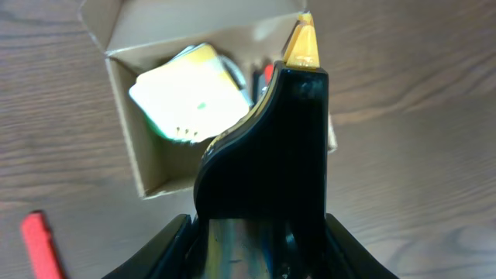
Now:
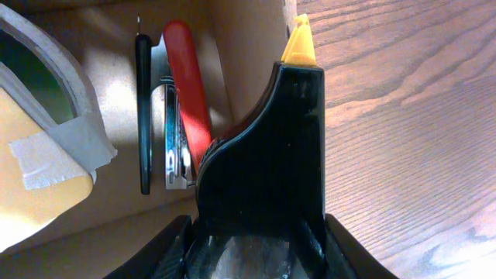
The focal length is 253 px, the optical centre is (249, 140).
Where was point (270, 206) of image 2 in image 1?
moved
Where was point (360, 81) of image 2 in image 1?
[371, 96]
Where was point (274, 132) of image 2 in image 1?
moved
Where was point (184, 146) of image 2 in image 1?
hidden
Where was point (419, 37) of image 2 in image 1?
[411, 70]
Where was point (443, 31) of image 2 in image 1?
[429, 66]
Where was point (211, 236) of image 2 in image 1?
moved
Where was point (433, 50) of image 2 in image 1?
[423, 78]
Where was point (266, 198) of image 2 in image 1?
moved
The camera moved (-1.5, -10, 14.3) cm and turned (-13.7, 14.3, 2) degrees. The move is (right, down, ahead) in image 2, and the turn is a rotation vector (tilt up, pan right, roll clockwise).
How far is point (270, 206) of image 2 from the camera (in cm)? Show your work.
Match in image 1: it moved, so can't triangulate
Depth: about 7.1 cm
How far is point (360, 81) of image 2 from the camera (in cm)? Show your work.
Match in image 1: (371, 96)
Lens distortion: small
With the camera's turn undone = (371, 96) rotated by (13.7, -14.3, -2) degrees = (303, 33)
Disparity in x = 303 - 360 = -57 px
Pixels from centre = 303 - 249 = 54 px
Depth = (focal length * move right - pixels from centre * move ahead) / disparity = (253 * (-1.5) - 54 * 14.3) / (-57) = (-379.5 - 772.2) / (-57) = -1151.7 / (-57) = 20.2 cm
